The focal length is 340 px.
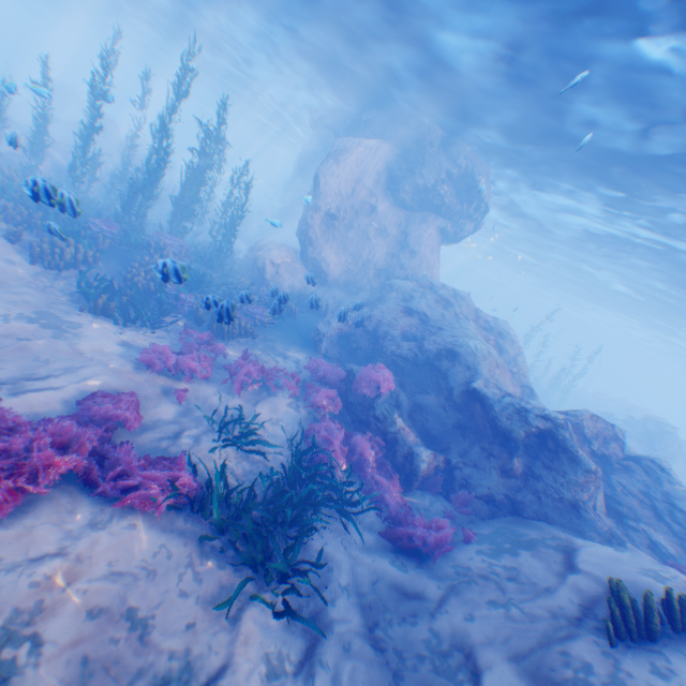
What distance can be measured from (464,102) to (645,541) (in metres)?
16.9

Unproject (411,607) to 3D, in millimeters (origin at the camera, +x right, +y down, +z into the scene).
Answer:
(1180, 4580, 5945)

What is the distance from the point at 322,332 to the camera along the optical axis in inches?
551

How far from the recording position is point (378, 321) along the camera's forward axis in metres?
14.5

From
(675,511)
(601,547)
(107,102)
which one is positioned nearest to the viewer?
(601,547)

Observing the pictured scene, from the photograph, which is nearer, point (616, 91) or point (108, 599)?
point (108, 599)

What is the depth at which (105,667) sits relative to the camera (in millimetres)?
3590

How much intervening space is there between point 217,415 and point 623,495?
1082 cm

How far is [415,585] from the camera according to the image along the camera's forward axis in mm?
6262

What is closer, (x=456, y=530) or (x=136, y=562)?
(x=136, y=562)

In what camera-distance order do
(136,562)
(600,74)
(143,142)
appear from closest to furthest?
(136,562), (600,74), (143,142)

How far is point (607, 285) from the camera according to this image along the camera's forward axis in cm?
3203

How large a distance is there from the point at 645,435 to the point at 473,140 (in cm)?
2095

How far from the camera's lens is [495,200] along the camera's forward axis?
84.1 feet

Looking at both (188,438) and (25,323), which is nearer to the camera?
(188,438)

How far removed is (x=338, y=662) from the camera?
4.93 m

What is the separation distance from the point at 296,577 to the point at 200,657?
1563mm

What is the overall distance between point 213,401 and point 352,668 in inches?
244

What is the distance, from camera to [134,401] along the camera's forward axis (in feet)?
23.8

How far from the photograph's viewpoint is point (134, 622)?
4098 mm

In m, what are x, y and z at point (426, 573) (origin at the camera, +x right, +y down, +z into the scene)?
(1.61, 4.48, 6.65)

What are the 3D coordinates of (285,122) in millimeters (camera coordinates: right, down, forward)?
(-6196, -23801, 37062)

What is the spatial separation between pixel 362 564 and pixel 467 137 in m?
20.1
